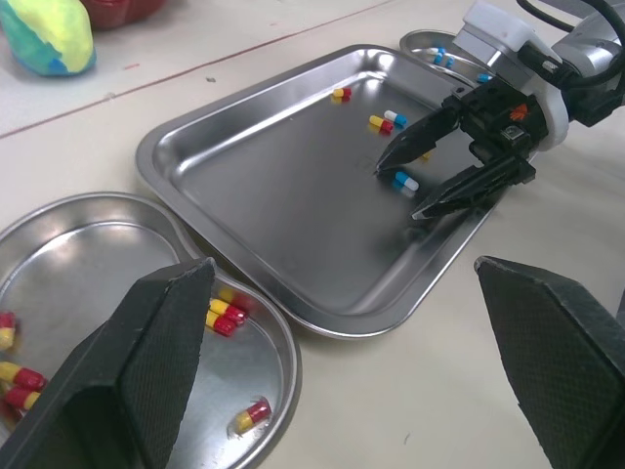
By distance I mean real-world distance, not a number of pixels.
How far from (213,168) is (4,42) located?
245 mm

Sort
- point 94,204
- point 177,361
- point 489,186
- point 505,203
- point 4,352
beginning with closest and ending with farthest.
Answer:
1. point 177,361
2. point 4,352
3. point 94,204
4. point 489,186
5. point 505,203

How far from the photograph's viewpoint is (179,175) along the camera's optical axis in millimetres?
267

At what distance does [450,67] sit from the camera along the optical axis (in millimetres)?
453

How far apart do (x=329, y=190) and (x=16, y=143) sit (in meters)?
0.22

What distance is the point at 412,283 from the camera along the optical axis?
0.717 ft

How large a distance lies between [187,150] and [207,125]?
2.6cm

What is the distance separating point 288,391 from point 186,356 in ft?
0.32

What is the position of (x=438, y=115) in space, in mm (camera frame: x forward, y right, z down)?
(295, 96, -92)

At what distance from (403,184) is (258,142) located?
4.80 inches

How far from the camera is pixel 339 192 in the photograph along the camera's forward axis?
0.29 m

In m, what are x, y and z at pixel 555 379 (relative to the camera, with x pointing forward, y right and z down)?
(0.070, 0.044, 0.026)

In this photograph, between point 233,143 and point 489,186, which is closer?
point 489,186

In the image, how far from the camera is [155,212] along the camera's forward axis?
0.22 metres

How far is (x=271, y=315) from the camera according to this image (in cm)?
19.1

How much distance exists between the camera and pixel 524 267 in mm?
84

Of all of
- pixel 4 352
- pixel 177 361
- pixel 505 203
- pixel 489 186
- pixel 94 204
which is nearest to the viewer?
pixel 177 361

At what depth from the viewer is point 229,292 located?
0.658ft

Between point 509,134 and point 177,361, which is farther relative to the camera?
point 509,134

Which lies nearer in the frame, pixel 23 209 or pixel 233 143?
pixel 23 209

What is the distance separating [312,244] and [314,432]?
11.4 centimetres

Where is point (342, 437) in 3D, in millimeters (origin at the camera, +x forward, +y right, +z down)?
(177, 13, 94)

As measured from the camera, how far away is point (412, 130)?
0.30m
